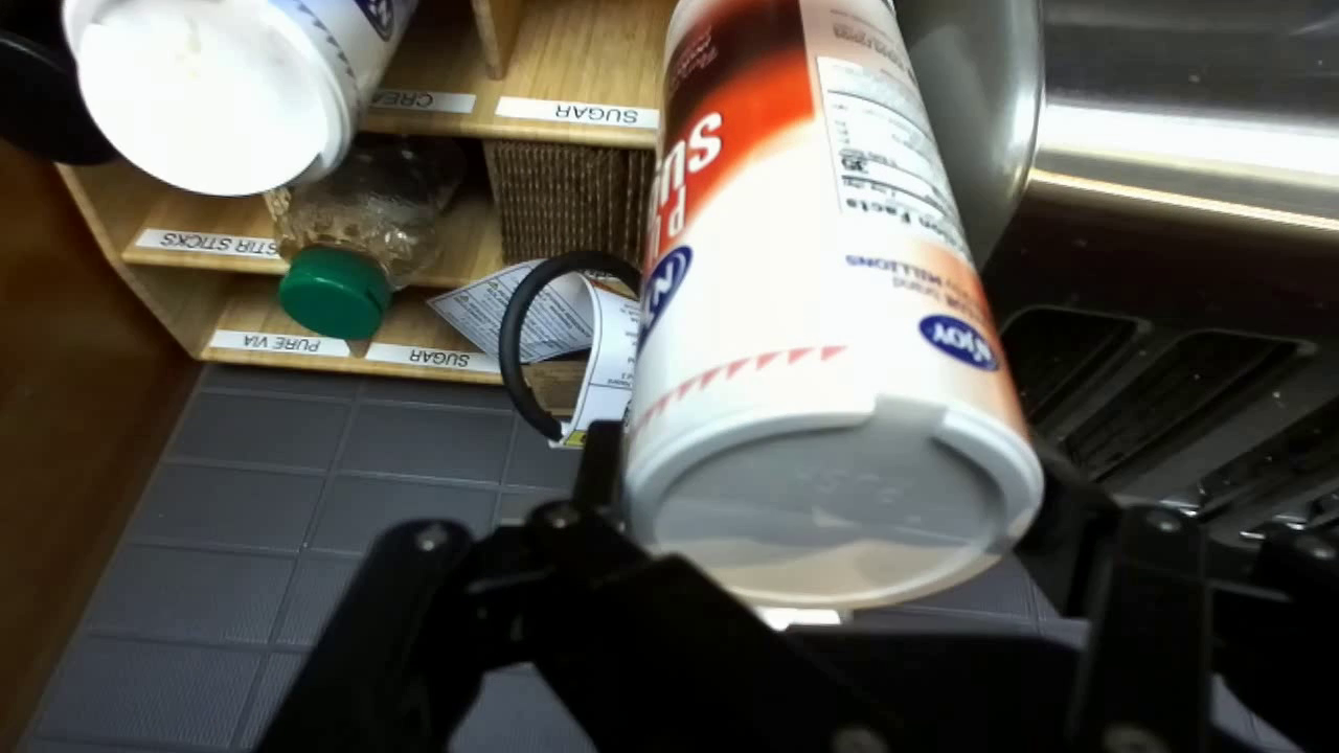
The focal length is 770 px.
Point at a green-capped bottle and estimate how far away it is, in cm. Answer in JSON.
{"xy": [335, 294], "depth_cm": 30.9}
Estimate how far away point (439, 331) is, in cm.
45.3
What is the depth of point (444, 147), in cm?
35.0
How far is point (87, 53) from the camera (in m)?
0.21
